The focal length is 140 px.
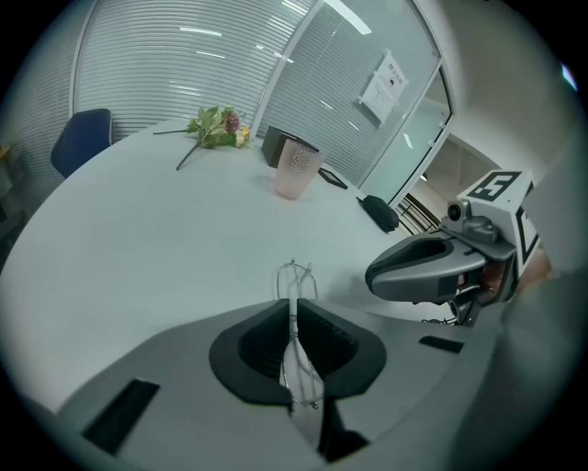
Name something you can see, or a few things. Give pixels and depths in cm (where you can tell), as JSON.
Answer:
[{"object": "pink cup", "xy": [297, 169], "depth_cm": 22.0}, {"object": "glasses", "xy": [295, 275]}]

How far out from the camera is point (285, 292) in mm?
128

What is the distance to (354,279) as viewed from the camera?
0.182 metres

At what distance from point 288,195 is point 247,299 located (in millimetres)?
202

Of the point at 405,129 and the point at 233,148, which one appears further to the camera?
the point at 405,129

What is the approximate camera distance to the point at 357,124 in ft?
2.569

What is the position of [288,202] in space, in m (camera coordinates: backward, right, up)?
(-0.256, -0.010, 0.058)

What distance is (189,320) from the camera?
0.076m

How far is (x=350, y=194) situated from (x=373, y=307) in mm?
478

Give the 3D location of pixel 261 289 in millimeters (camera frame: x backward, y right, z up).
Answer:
(-120, -29, -51)

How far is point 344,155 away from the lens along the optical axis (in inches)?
37.58

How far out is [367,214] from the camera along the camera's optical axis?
44.0 cm

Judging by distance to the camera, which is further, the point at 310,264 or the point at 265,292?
the point at 310,264

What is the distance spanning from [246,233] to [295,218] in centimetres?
9.4

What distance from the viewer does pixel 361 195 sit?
0.642 m

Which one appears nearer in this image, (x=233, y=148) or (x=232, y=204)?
(x=232, y=204)

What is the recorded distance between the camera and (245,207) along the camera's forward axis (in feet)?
0.639

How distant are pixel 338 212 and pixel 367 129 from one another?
100.7cm
